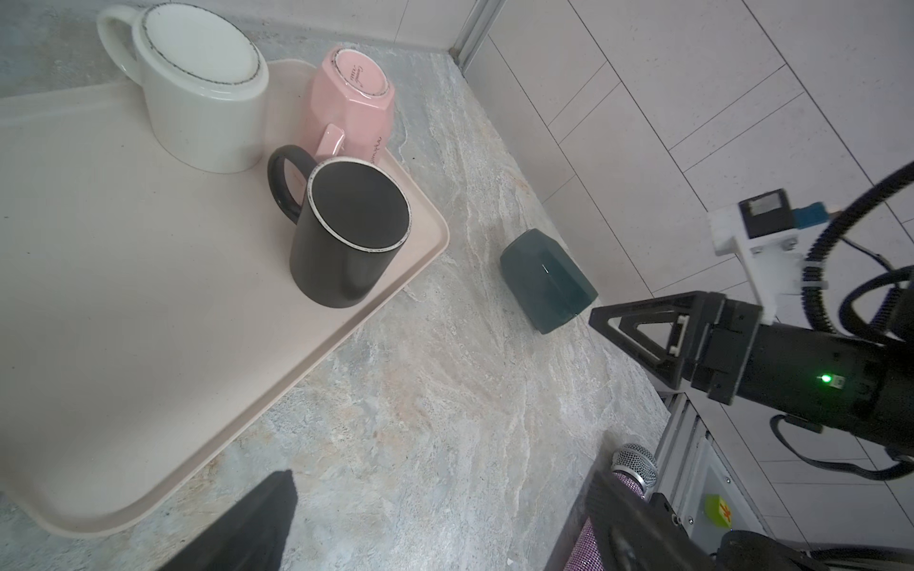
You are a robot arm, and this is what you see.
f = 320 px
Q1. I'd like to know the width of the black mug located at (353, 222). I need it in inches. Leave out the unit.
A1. 3

